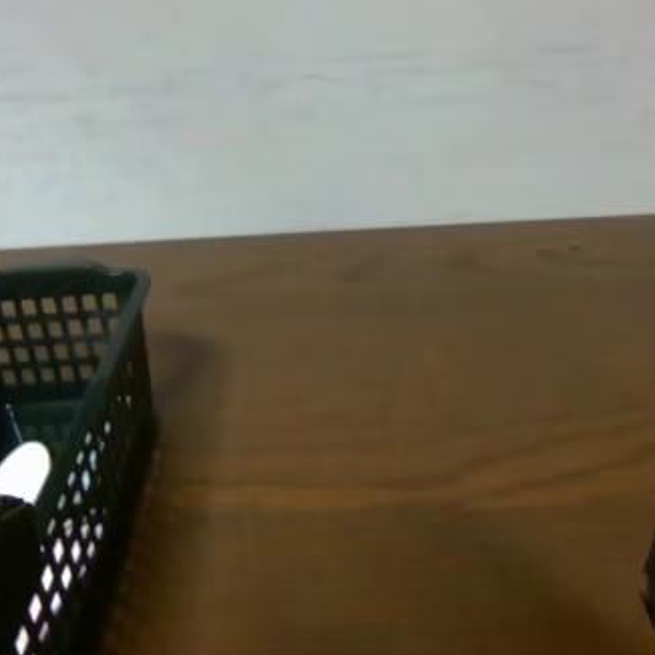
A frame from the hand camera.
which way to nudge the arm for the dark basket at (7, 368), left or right Confirmed: left.
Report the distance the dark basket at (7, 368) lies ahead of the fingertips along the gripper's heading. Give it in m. Roughly 0.273 meters.
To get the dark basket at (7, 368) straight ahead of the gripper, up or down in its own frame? Move down.
